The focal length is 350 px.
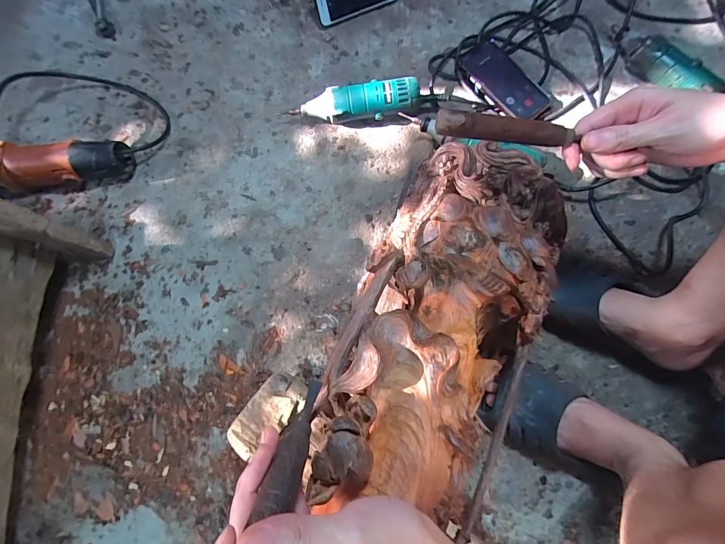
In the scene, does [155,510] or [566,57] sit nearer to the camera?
[155,510]

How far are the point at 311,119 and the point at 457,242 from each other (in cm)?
40.0

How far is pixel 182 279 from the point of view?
0.548 metres

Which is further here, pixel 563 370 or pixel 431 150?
pixel 431 150

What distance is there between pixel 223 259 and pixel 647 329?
577 mm

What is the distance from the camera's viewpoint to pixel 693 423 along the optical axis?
47.3cm

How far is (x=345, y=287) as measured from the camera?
0.537 meters

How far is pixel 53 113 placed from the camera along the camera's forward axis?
25.25 inches

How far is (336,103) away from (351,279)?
281mm

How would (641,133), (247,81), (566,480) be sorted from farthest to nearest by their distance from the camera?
1. (247,81)
2. (566,480)
3. (641,133)

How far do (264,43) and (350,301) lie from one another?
0.512m

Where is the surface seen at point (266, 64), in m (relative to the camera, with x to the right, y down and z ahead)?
(-0.177, -0.381, 0.640)

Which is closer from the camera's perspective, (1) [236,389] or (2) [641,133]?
(2) [641,133]

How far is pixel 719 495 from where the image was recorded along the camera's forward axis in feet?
0.593

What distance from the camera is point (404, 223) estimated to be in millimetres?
361

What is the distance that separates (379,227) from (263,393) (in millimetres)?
288

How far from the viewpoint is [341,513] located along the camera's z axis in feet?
0.641

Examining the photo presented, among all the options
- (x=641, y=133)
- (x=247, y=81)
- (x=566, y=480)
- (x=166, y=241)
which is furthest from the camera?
(x=247, y=81)

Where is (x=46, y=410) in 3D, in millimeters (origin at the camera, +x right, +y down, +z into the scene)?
(-448, 195, 512)

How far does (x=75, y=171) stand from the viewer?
55.8 centimetres

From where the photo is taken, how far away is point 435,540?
0.218 metres

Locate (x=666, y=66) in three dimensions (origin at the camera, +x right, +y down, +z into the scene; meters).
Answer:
(0.495, -0.335, 0.560)

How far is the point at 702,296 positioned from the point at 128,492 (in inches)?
28.36
